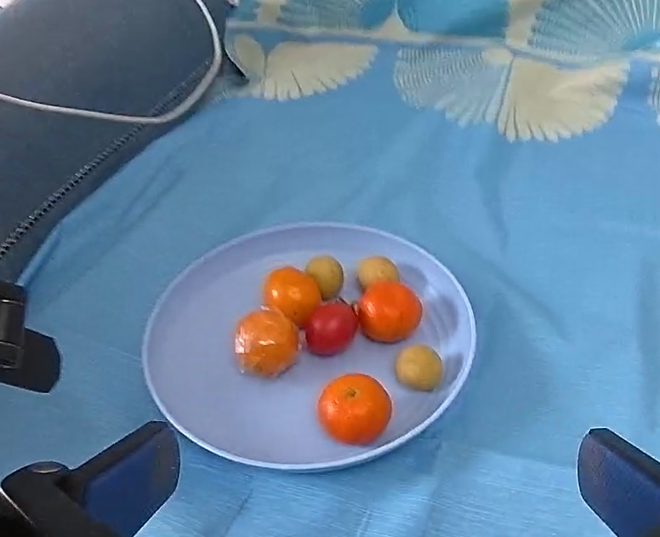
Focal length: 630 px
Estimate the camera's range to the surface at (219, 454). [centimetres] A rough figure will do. 31 cm
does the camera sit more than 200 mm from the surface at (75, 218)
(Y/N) Y
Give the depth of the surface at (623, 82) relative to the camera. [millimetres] 562 mm
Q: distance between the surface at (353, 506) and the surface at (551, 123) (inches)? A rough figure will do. 16 in
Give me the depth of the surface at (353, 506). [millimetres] 298 mm
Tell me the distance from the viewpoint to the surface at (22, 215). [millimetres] 450 mm
